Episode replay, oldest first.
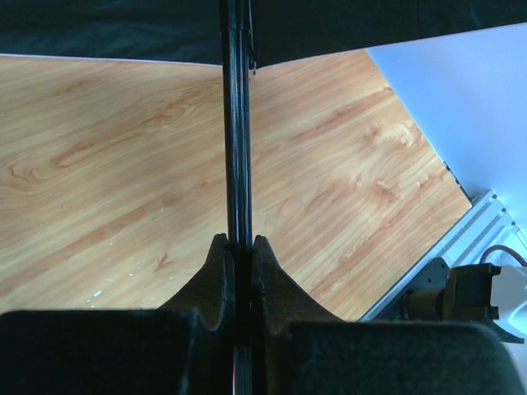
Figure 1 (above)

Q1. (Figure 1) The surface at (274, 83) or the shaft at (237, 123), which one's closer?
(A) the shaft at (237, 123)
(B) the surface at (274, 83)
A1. (A)

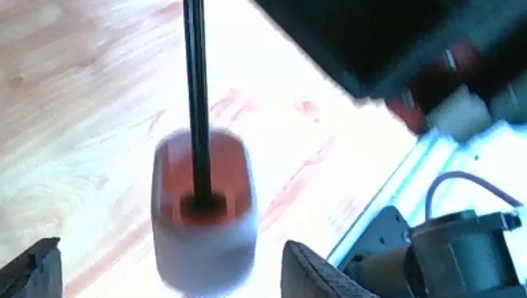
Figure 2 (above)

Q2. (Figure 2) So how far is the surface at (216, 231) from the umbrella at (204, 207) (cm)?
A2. 0.7 cm.

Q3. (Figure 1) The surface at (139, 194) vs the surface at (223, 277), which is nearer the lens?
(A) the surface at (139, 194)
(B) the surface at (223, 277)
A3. (B)

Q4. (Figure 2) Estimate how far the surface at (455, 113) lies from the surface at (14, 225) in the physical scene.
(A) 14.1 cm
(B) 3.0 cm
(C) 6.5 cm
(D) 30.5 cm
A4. (D)

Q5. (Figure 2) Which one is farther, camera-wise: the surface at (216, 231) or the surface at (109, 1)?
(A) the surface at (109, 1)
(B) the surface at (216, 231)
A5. (A)

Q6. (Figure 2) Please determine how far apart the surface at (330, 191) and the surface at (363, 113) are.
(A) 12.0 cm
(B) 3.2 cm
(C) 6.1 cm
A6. (A)

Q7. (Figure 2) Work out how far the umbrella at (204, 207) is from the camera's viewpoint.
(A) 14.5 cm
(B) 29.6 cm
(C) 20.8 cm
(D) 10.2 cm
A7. (A)

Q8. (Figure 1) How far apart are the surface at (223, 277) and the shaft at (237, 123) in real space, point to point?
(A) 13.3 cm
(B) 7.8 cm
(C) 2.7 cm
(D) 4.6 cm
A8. (D)

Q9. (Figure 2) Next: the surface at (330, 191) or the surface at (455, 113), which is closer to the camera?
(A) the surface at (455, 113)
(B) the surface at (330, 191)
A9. (A)

